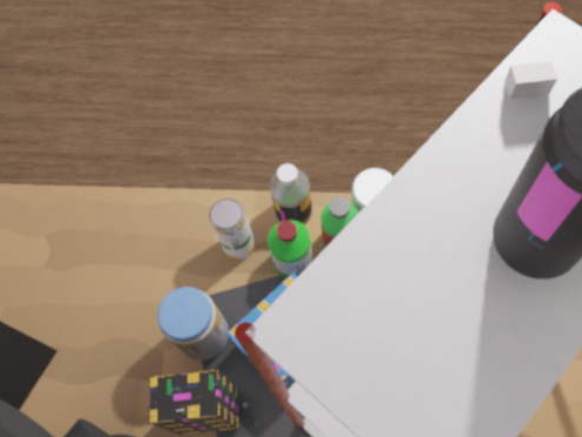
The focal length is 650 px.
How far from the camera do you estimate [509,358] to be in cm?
41.3

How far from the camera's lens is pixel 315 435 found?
0.962 metres

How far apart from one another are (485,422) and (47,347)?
2.350 ft

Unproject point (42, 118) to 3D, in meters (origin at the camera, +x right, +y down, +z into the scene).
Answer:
(-0.859, -0.350, 2.348)

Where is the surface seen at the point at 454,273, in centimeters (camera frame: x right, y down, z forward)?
(11.3, 3.8, 43.9)

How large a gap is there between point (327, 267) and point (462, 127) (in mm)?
151

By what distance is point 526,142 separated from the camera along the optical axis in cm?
47.4

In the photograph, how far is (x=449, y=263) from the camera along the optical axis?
0.442 meters

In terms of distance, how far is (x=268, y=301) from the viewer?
97.2 centimetres

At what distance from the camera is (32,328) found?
107.4 cm

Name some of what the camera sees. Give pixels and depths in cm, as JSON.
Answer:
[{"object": "block", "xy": [530, 80], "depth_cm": 47.1}, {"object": "box", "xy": [194, 403], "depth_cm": 84.1}, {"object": "bottle", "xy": [290, 248], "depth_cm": 97.7}, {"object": "can", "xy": [231, 228], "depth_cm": 97.2}]

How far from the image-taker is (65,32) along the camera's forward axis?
249.2 centimetres

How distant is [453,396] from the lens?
40.7 cm
